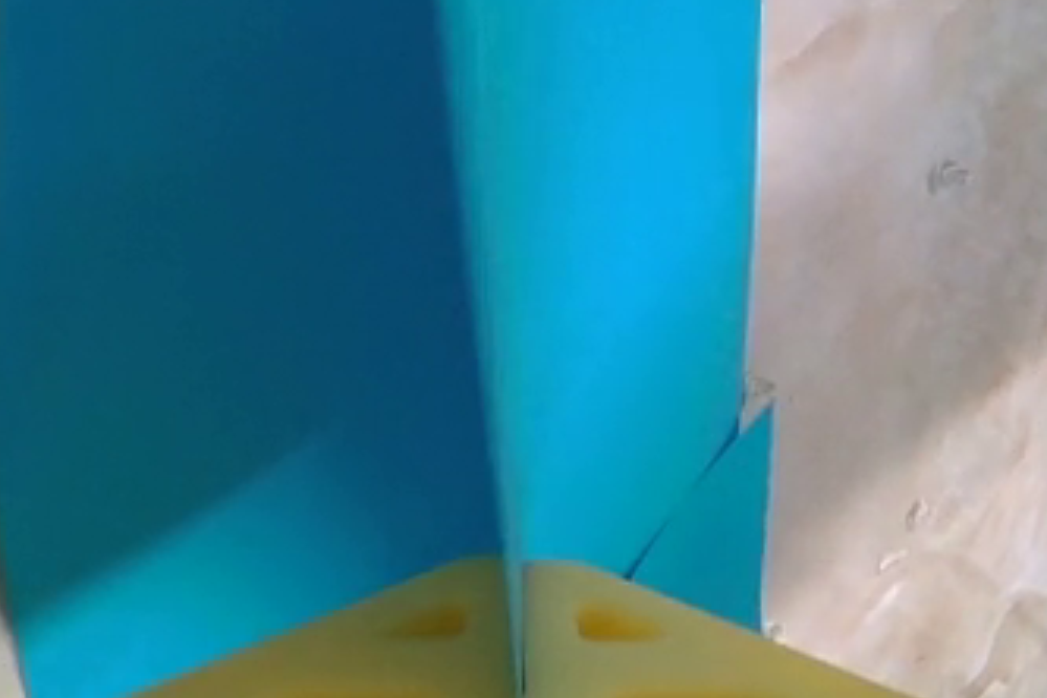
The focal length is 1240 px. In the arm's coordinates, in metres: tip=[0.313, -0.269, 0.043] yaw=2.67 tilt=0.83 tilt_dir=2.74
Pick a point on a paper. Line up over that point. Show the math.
Paper: at (369, 187)
Going straight down, the gripper lands at: (303, 471)
Offset right in the image ~ 0.009 m
Offset up in the image ~ 0.025 m
Image right, in the arm's axes = (cos(yaw), sin(yaw)) = (cos(2.67), sin(2.67)) = (-0.891, 0.454)
Image up, in the arm's axes = (-sin(yaw), cos(yaw)) = (-0.454, -0.891)
Move = offset right * image right + offset up * image up = 0.009 * (-0.891, 0.454) + 0.025 * (-0.454, -0.891) = (-0.019, -0.018) m
Target = tip + move = (0.313, -0.269) + (-0.019, -0.018) = (0.294, -0.287) m
Distance to move = sqrt((-0.019)**2 + (-0.018)**2) = 0.026 m
Lined up to begin with (within 0.02 m)? 0.026 >= 0.02, so no
